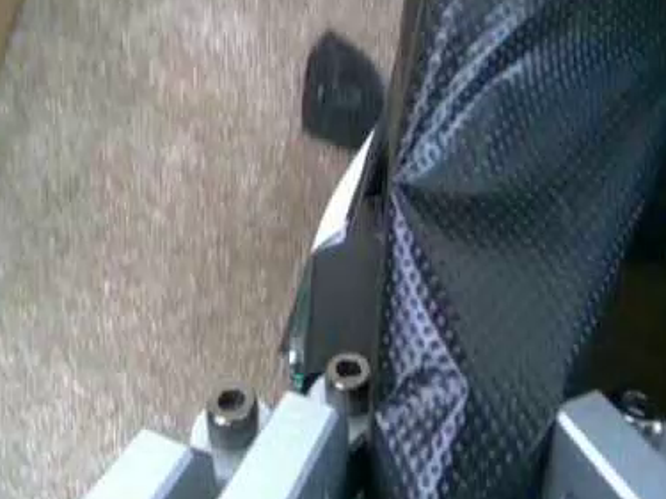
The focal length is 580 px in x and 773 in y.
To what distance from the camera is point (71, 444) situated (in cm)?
31.6

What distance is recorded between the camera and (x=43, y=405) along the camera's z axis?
0.315 metres

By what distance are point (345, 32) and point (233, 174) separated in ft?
0.371

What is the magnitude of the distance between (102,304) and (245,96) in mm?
131

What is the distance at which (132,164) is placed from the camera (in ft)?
1.139

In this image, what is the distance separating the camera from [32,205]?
1.076ft

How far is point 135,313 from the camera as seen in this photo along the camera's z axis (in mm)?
336

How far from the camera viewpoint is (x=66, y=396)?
319mm

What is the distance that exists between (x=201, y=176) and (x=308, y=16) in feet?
0.375

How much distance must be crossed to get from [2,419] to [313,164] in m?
0.211

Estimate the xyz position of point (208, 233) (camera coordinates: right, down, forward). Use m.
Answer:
(-0.075, -0.007, 0.355)

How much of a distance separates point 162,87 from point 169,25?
32mm

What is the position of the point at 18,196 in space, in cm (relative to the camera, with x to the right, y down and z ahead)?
(-17.7, -2.3, 32.7)

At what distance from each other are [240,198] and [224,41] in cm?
8.0

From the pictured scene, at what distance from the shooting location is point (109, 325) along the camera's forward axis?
330 millimetres

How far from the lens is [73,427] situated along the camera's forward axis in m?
0.317

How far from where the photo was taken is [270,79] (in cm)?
38.0

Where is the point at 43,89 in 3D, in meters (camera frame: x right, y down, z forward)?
(-0.170, -0.071, 0.339)
